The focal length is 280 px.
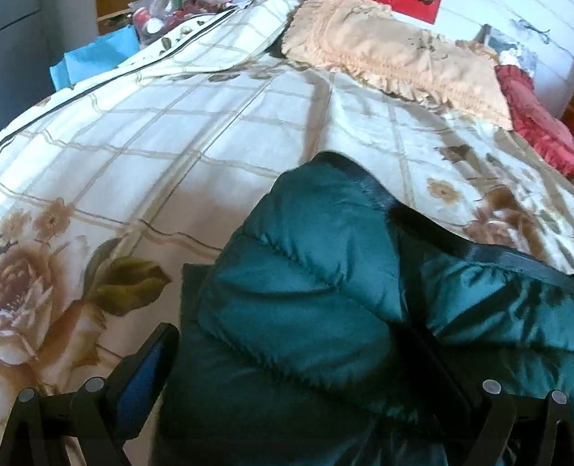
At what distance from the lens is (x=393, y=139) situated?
0.318 meters

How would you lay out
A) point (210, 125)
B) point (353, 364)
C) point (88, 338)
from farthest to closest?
1. point (210, 125)
2. point (88, 338)
3. point (353, 364)

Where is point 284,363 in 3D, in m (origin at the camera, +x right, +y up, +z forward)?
(-0.001, -0.046, 0.091)

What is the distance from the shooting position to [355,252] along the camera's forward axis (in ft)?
0.366

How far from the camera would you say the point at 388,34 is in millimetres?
579

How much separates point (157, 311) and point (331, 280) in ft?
0.375

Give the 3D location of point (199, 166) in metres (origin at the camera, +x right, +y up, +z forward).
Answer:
(-0.082, 0.063, 0.250)

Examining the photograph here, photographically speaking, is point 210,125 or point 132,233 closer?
point 132,233

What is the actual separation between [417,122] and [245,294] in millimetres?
387

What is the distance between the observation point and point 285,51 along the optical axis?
0.603 m

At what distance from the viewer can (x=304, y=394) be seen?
0.086 metres

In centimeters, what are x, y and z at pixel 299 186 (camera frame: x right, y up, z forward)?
(0.5, 2.0, 11.9)

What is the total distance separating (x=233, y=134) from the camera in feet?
0.953

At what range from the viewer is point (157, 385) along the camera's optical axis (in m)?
0.083

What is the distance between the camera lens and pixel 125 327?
0.148 meters

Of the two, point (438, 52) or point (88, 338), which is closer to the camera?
point (88, 338)

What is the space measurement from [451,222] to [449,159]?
0.121 metres

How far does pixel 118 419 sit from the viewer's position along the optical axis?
5.5 cm

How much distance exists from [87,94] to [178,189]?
321mm

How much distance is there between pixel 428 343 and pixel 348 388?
0.111 feet

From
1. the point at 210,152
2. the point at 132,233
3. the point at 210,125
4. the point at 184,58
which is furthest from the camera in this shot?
the point at 184,58

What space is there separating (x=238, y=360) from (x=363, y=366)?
47 mm

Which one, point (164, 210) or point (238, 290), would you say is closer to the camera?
point (238, 290)
